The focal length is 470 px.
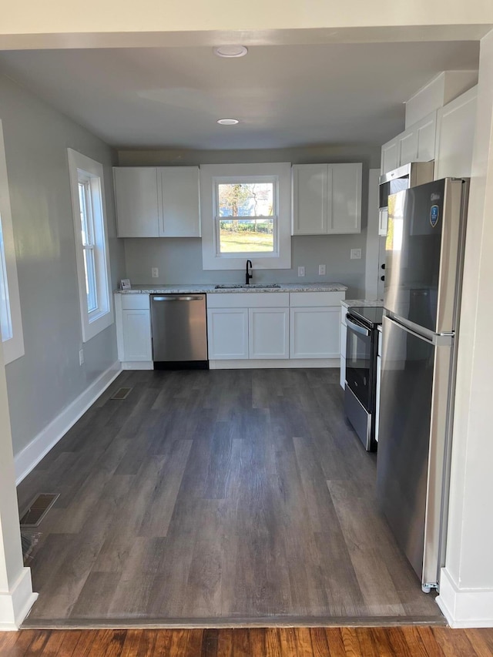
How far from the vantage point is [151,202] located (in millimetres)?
5234

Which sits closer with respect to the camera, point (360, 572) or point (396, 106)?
point (360, 572)

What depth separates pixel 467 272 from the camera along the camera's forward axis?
5.46 ft

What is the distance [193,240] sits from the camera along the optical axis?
5.57 m

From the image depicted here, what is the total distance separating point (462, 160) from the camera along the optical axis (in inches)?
102

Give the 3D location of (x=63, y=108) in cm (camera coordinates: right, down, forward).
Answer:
(-136, -163, 351)

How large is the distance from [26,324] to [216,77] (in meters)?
1.93

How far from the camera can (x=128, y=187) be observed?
17.0ft

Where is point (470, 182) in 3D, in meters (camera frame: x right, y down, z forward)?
(0.78, -0.51, 1.66)

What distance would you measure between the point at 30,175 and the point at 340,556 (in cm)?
292

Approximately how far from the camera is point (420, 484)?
1.94m

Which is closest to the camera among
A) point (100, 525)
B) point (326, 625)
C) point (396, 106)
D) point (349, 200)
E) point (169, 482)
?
point (326, 625)

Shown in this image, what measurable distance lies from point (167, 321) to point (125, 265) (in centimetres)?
102

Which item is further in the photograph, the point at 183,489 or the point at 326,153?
the point at 326,153

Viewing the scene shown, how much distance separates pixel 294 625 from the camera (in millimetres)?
1787

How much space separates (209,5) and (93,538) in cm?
229

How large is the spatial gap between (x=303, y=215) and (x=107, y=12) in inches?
153

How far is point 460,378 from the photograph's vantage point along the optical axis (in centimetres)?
174

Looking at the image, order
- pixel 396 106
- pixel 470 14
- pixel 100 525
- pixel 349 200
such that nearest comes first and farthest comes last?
pixel 470 14, pixel 100 525, pixel 396 106, pixel 349 200

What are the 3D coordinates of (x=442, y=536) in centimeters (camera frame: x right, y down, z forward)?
(78, 83, 189)

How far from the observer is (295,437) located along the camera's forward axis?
347 cm

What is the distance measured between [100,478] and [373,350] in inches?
73.9
